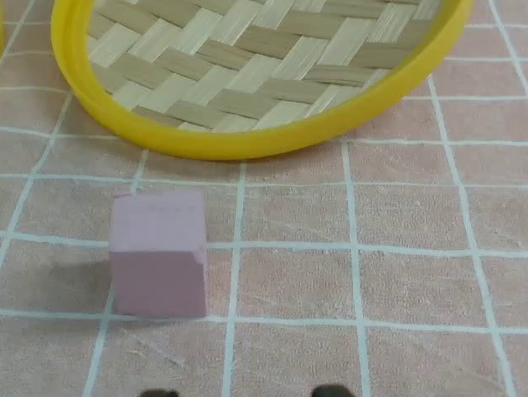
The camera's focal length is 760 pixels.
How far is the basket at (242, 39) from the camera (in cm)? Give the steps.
Real size ≈ 21.0 cm
Edge pixels: (53, 45), (452, 45)
Size in pixels = 452 - 53 = 399 px
Distance from the camera = focal length · real size / size in pixels = 760 · 21.0 / 399 = 40.0 cm
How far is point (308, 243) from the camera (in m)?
0.325
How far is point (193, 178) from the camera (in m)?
0.362
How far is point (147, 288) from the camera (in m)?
0.285
